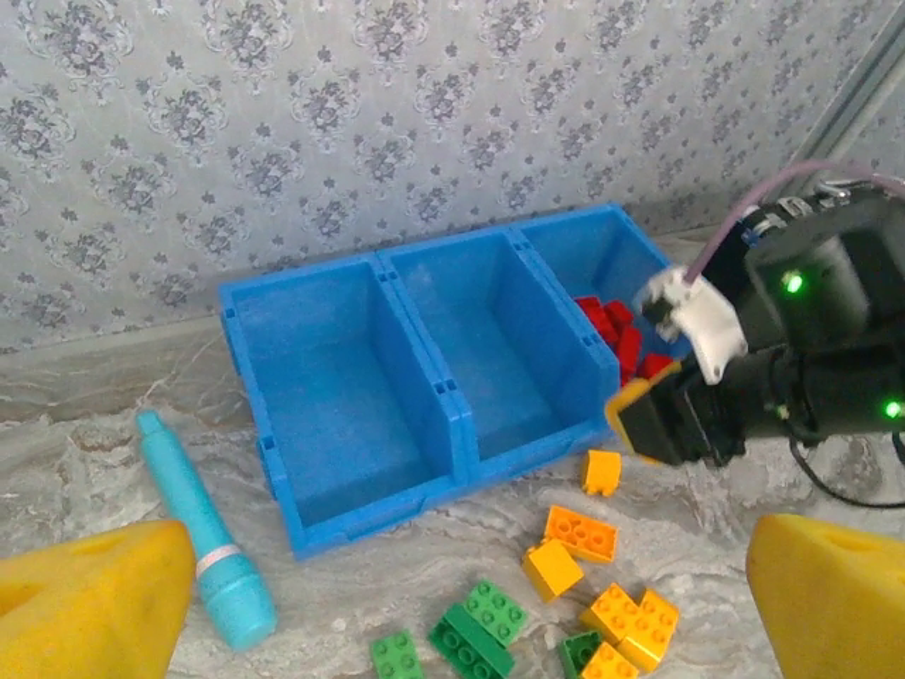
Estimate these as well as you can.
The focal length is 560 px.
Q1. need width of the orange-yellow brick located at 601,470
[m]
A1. 0.04 meters

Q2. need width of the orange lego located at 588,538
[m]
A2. 0.04 meters

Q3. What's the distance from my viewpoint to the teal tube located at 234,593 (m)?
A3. 0.41 meters

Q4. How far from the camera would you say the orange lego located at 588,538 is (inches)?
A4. 20 inches

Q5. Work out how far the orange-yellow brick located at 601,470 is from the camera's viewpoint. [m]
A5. 0.54 meters

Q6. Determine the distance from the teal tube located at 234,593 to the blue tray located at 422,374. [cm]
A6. 22 centimeters

